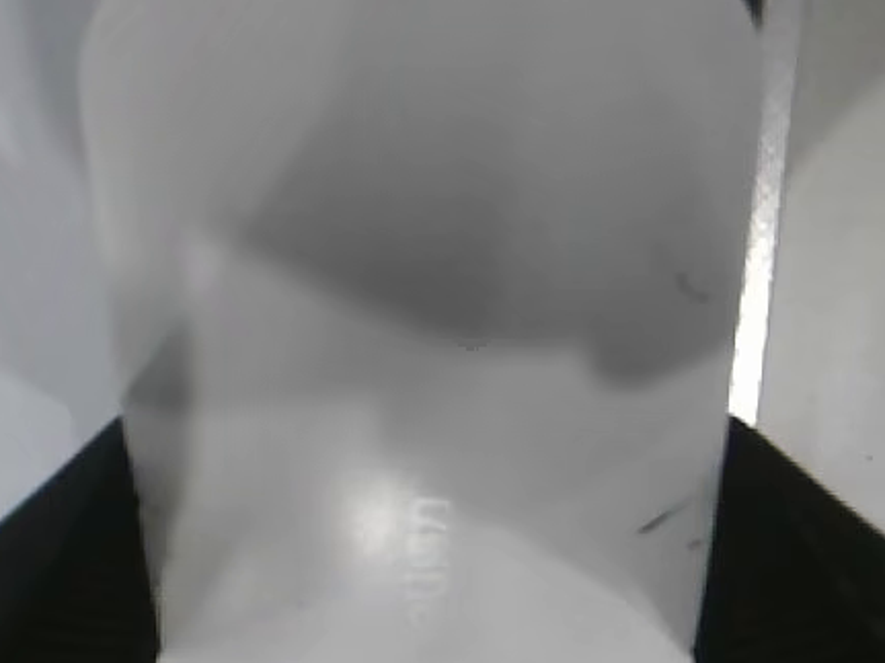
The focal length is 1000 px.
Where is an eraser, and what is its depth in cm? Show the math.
Location: (417, 345)
Endpoints: (120, 357), (727, 357)
Size in the image = 727 − 120 = 607 px
True size ≈ 6.0 cm
Depth = focal length × true size / size in the image = 1000 × 6.0 / 607 = 9.9 cm
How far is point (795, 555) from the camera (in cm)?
8.7
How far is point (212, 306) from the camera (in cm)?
9.8
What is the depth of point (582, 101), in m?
0.093
